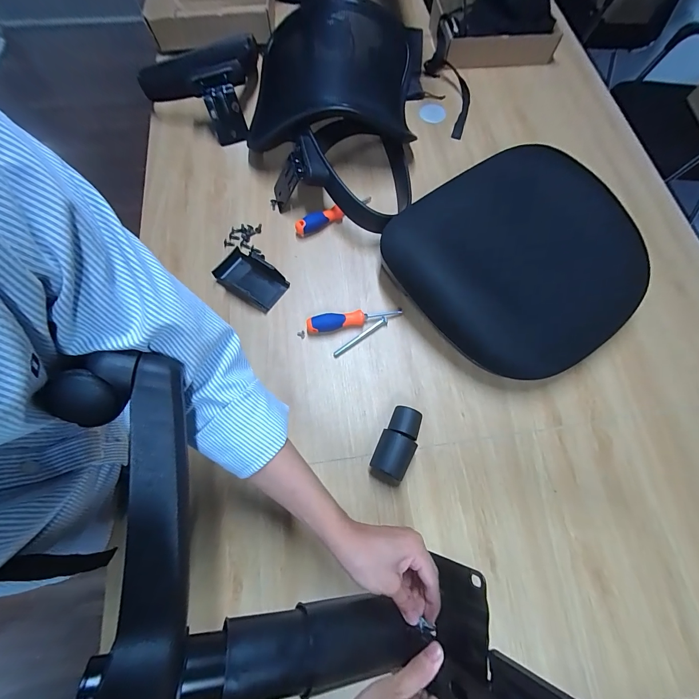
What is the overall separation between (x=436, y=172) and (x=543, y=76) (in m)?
0.495

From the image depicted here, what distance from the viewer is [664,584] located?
0.489 meters

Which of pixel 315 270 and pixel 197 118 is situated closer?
pixel 315 270

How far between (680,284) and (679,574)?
54.0 centimetres

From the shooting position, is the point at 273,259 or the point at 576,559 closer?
the point at 576,559

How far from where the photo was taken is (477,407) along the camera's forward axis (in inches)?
22.88

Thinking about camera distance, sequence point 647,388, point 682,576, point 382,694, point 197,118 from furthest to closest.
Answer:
point 197,118
point 647,388
point 682,576
point 382,694

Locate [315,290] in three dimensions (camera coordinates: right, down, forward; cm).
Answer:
(-6.9, -12.0, 66.3)

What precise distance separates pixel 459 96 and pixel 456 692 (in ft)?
3.827

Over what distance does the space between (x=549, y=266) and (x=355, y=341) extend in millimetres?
360

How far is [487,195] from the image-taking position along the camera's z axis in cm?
63.7

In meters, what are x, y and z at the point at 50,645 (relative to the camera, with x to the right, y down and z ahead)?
(-0.988, 0.979, 1.078)

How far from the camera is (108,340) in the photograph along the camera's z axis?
260 millimetres

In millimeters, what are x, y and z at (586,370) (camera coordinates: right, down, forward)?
(443, 40, 611)

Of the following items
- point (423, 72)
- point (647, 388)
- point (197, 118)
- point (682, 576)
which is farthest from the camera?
point (423, 72)

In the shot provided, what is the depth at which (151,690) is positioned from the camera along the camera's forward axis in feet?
0.767

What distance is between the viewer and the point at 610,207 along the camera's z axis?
2.084 feet

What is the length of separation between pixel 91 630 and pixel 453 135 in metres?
1.905

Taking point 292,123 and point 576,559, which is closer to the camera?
point 576,559

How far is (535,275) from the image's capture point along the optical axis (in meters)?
0.555

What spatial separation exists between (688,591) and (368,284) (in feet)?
2.312

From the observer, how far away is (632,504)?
1.755 feet

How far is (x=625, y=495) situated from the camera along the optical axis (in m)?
0.540
